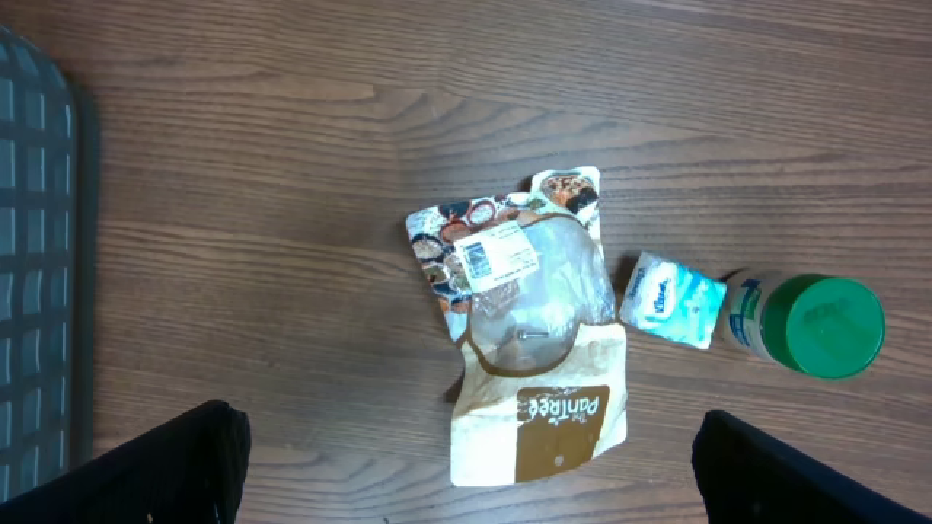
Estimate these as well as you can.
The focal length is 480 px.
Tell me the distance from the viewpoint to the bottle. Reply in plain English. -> The bottle has a depth from the camera of 29.3 centimetres.
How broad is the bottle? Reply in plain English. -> To fit around the bottle, the fingers should spread 6.2 centimetres.
